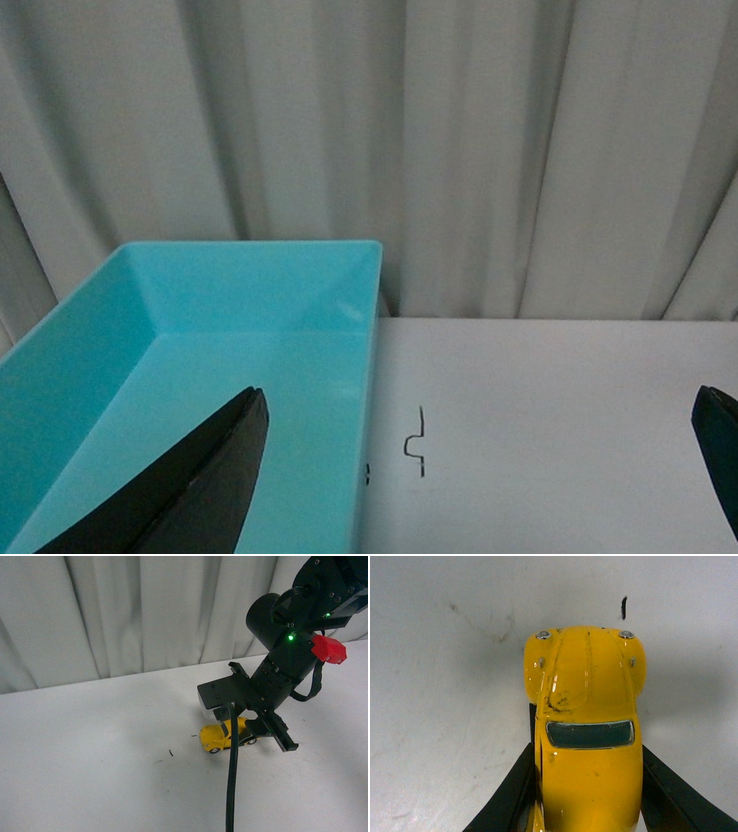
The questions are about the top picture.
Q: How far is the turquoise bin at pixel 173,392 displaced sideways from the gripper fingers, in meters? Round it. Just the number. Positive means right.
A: -0.23
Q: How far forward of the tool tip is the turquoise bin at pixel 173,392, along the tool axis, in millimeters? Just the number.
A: 275
